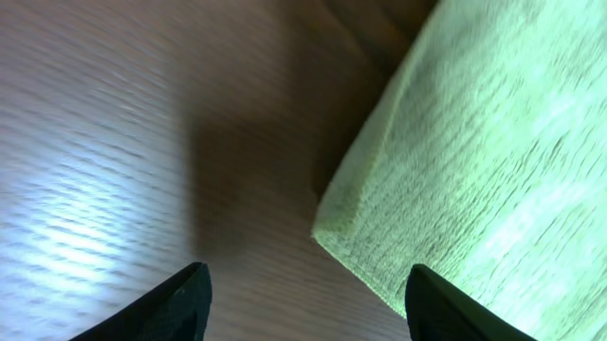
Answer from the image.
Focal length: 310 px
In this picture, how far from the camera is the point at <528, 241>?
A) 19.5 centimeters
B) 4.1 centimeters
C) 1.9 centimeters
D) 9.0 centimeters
A)
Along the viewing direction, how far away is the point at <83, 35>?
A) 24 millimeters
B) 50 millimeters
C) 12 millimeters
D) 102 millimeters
D)
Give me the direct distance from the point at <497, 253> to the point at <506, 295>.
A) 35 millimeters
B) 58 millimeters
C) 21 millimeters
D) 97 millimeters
A)
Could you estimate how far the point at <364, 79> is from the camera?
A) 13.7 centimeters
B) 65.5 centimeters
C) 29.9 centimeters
A)
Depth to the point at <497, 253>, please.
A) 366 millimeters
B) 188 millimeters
B)
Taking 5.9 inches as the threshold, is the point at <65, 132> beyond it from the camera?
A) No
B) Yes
A)
